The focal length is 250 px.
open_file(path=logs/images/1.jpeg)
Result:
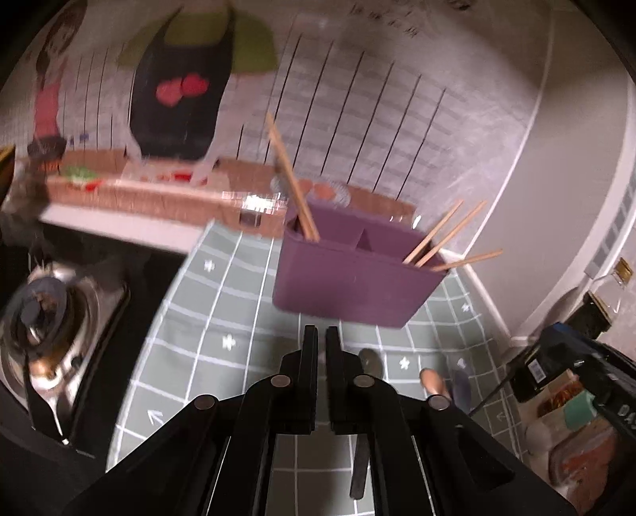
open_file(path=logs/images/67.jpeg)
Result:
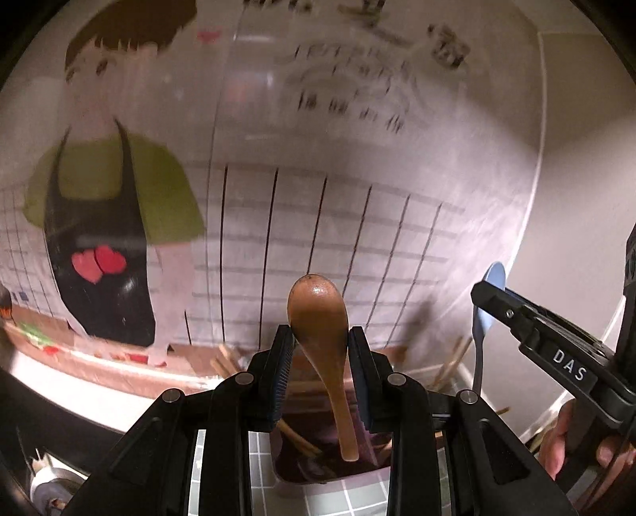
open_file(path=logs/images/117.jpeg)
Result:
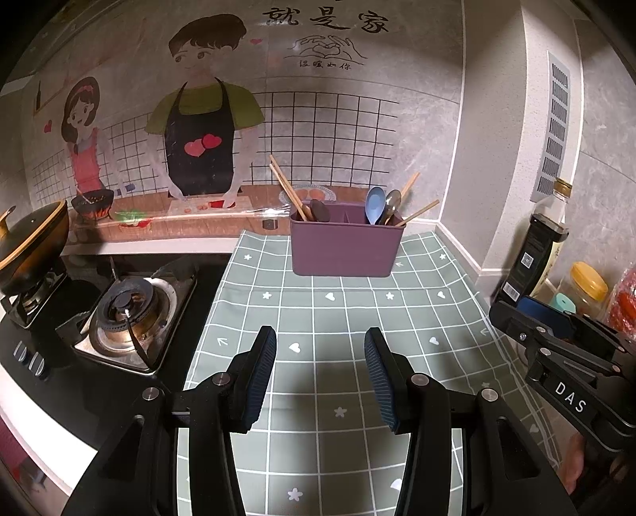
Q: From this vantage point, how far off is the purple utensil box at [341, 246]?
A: 0.395 m.
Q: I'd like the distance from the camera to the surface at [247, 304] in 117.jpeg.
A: Roughly 0.361 m.
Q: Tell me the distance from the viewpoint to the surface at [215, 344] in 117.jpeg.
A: 0.291 m from the camera.
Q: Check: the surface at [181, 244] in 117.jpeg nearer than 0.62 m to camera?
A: Yes.
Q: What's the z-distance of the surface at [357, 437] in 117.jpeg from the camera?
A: The surface at [357, 437] in 117.jpeg sits about 0.208 m away.
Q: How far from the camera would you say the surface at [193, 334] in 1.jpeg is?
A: The depth is 0.217 m.
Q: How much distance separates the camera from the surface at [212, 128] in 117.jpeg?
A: The depth is 0.396 m.
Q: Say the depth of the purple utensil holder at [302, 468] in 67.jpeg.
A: The camera is 0.159 m from the purple utensil holder at [302, 468] in 67.jpeg.
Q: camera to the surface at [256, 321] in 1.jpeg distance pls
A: I'd say 0.257 m.
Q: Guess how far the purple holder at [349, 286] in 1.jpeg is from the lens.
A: The depth is 0.253 m.
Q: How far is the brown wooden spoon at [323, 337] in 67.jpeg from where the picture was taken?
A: Around 0.118 m.
